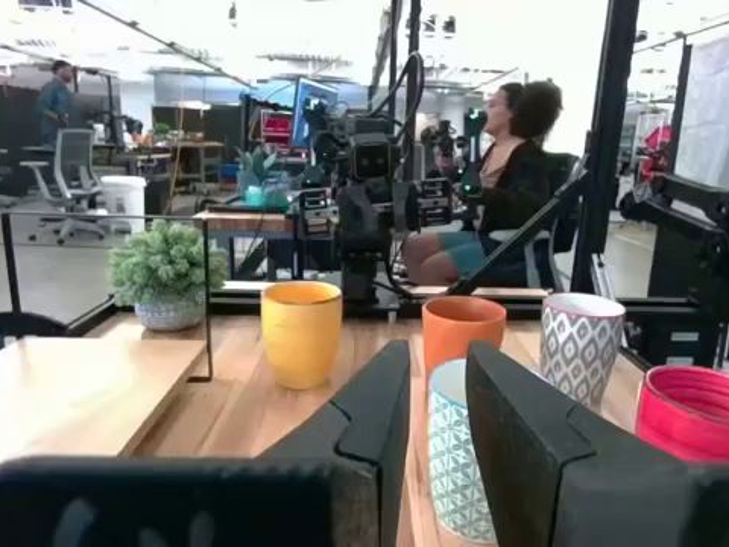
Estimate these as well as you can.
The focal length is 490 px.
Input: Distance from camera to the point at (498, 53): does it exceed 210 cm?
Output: Yes.
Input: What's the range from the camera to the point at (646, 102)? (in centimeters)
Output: Approximately 363.1 cm.
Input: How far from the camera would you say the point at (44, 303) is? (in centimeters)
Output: Close to 320.6 cm.
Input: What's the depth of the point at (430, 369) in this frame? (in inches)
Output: The depth is 20.5 in.
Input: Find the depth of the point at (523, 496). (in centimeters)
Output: 7.1 cm, roughly.
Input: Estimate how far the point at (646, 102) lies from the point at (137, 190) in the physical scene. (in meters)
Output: Estimated: 4.607 m.
